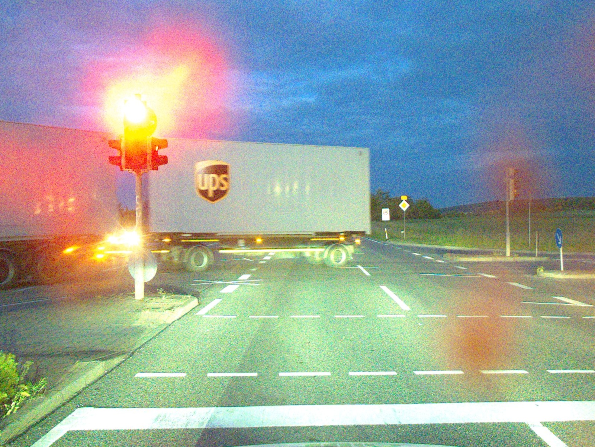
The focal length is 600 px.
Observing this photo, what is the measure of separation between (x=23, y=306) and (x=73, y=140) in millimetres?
6230

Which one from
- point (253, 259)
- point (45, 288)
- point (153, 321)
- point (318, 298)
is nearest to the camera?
point (153, 321)

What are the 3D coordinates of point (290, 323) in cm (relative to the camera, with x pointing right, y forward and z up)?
(-10, 914, -145)

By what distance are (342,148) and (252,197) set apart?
3577mm

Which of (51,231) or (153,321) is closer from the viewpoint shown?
(153,321)

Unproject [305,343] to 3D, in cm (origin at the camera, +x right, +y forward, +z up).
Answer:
(11, 762, -145)

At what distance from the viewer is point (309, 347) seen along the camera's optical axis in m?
7.52

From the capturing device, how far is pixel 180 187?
61.2 feet

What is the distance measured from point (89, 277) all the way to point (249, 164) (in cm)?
585

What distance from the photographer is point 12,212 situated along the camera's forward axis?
15.1m

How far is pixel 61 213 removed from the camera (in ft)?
52.9

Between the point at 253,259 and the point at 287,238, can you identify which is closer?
the point at 287,238

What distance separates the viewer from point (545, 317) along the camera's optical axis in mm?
9810

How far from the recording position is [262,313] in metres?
10.1

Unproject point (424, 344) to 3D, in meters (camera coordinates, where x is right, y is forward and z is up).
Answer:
(1.59, 7.48, -1.44)

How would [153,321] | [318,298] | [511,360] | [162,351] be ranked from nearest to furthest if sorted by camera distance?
[511,360], [162,351], [153,321], [318,298]

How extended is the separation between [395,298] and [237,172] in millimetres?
8829

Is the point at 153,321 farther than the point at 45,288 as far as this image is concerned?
No

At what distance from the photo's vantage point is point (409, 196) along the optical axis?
45.6 metres

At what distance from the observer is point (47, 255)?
15951 mm

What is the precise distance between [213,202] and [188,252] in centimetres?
176

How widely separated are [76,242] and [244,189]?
5243 millimetres

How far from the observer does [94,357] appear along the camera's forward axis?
6.42 m
